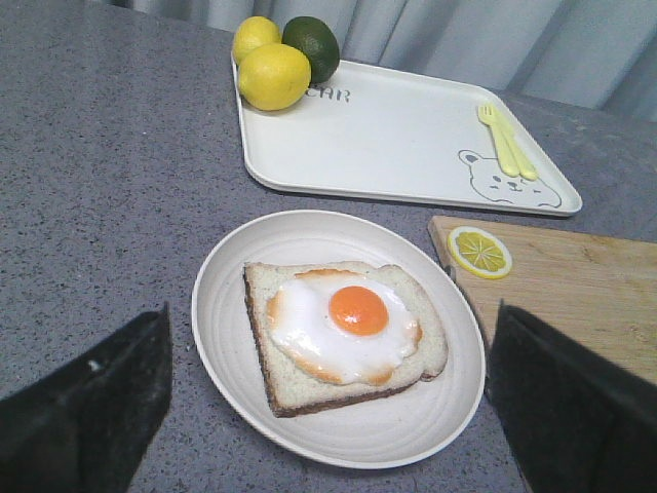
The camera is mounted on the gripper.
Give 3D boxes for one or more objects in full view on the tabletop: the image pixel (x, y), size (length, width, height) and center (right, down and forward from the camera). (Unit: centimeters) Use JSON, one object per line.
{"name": "white round plate", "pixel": [412, 425], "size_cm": [19.4, 19.0, 2.3], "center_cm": [0.9, 5.3, 34.8]}

